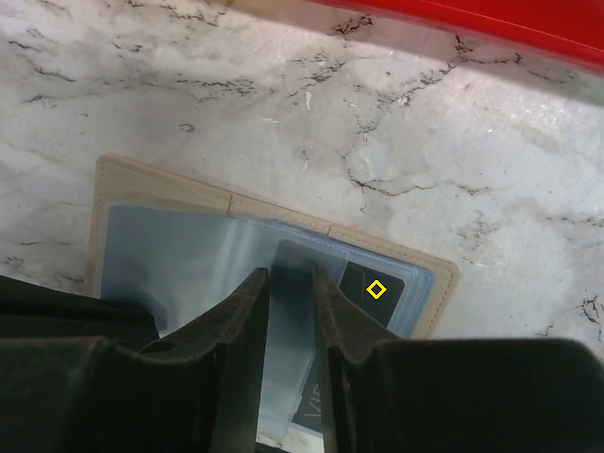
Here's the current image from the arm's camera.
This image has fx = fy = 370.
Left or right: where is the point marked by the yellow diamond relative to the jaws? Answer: right
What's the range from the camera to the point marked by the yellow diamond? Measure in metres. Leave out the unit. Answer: 0.160
